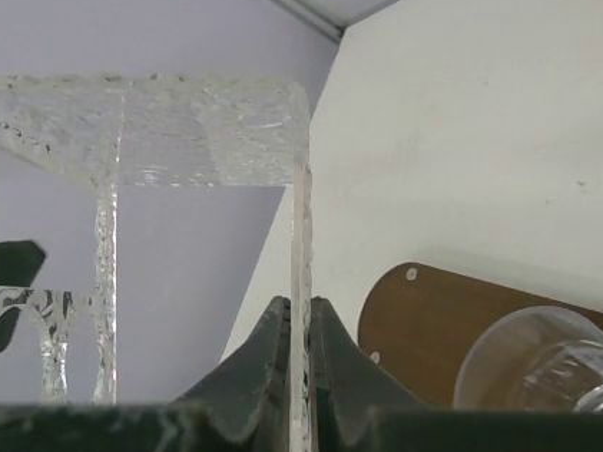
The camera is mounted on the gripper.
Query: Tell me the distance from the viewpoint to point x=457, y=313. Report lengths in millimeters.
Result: From the lens, point x=457, y=313 is about 411 mm away.
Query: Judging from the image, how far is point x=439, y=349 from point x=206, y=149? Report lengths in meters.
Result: The Euclidean distance from point x=439, y=349 to point x=206, y=149 measures 0.304 m.
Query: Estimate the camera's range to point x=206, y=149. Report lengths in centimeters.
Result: Point x=206, y=149 is at a depth of 16.3 cm.
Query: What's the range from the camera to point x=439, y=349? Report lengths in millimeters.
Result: Relative to the camera, point x=439, y=349 sits at a depth of 413 mm.
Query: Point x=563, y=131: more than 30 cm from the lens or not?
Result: Yes.
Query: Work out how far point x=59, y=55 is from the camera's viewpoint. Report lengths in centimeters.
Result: The range from the camera to point x=59, y=55 is 74.8 cm.
